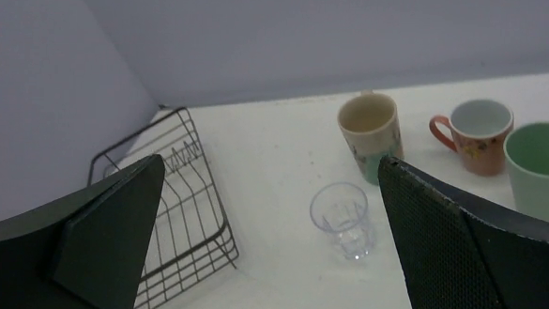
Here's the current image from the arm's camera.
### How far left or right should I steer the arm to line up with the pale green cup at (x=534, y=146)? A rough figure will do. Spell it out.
three hundred eighteen millimetres right

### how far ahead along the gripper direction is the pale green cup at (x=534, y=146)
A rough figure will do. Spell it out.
one hundred sixty-seven millimetres

